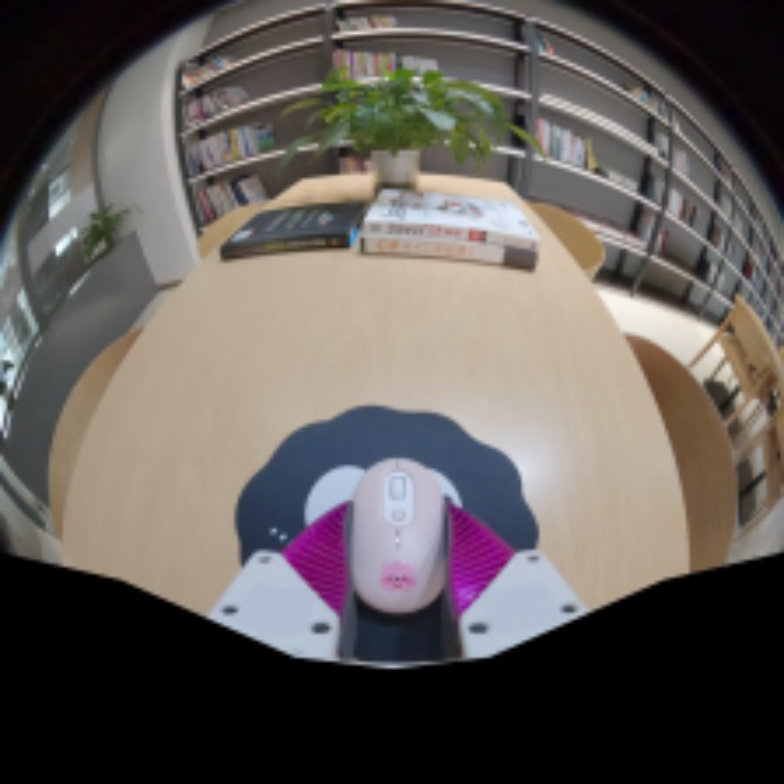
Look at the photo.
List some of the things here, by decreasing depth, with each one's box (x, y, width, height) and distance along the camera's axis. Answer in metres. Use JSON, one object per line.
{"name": "white book", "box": [238, 175, 32, 28], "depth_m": 1.620}
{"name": "wooden chair", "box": [528, 203, 78, 77], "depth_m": 0.637}
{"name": "black book", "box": [220, 203, 148, 56], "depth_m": 0.449}
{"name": "white book", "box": [360, 231, 179, 39], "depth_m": 0.415}
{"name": "white book", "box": [364, 189, 175, 63], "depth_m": 0.413}
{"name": "black mouse pad", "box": [234, 406, 305, 256], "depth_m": 0.202}

